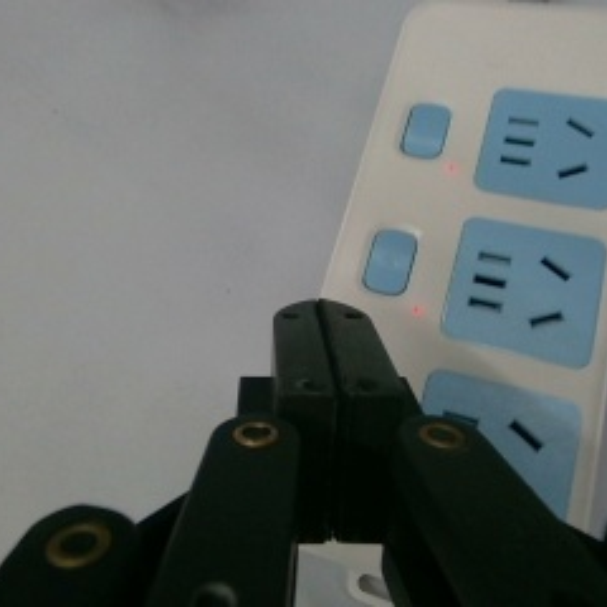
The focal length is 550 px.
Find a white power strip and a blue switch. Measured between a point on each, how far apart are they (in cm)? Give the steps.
White power strip: at (479, 259), depth ~ 13.8 cm
Blue switch: at (428, 117), depth ~ 15.5 cm
Offset across the image ~ 4.2 cm
Depth offset = 15.5 - 13.8 = 1.7 cm
Total distance = sqrt(offset across the image**2 + depth offset**2) = sqrt(4.2**2 + 1.7**2) = 4.5 cm
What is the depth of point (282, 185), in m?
0.189
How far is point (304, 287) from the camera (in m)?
0.176
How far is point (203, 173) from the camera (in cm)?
19.8
